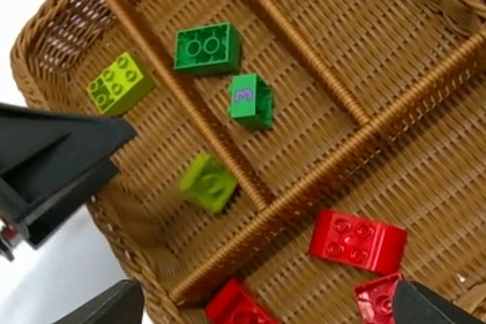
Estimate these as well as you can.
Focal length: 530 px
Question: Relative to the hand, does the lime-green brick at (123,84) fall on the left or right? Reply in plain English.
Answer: Horizontally, the lime-green brick at (123,84) is offset from the gripper to the left.

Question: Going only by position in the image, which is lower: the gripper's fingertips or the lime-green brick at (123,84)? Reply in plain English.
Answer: In the image, the gripper's fingertips appear lower than the lime-green brick at (123,84).

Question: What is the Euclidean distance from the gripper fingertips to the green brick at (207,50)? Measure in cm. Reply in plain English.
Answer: The green brick at (207,50) lies roughly 30.4 cm from the fingertips.

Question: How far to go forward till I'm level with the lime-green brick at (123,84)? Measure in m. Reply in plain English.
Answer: Depth-wise, along the approach, the lime-green brick at (123,84) lies in front of the fingers by 0.283 m.

